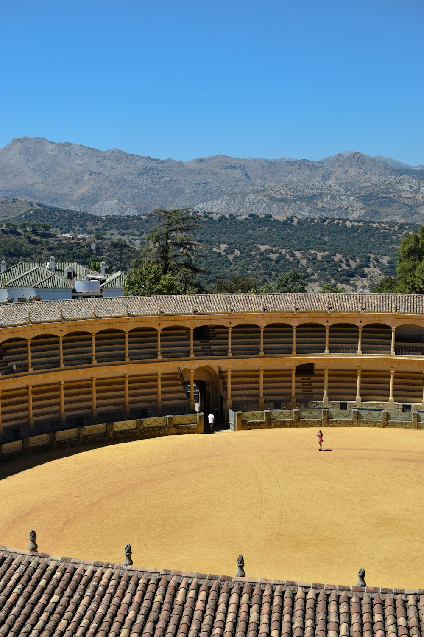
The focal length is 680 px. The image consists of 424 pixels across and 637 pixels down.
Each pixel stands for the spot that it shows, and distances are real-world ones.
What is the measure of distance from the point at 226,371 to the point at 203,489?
1419cm

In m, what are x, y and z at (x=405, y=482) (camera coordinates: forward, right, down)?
(32.56, 9.33, 7.88)

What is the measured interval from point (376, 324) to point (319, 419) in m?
8.42

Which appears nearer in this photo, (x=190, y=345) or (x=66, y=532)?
(x=66, y=532)

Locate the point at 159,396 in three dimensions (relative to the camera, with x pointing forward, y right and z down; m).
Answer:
(43.41, -3.38, 5.01)

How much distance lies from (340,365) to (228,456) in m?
13.3

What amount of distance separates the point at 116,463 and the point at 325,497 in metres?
11.0

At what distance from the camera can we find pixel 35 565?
616 inches

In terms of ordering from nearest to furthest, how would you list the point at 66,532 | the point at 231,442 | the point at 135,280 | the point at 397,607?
the point at 397,607 < the point at 66,532 < the point at 231,442 < the point at 135,280

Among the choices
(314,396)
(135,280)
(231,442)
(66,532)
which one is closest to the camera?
(66,532)

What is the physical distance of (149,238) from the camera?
213 ft

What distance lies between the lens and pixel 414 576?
2330 cm

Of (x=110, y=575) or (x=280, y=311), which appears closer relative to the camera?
(x=110, y=575)

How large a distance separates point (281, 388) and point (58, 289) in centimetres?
3369

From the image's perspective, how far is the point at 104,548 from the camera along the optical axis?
25.4 metres

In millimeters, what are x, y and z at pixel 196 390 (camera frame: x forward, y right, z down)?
(52938, -1176, 5583)

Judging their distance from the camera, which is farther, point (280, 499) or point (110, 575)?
point (280, 499)

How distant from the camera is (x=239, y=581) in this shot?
1479 cm

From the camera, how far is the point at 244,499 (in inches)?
1197

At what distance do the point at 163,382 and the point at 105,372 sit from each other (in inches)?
160

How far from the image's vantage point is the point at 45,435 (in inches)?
1422

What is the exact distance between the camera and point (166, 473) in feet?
111

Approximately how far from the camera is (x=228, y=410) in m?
44.6
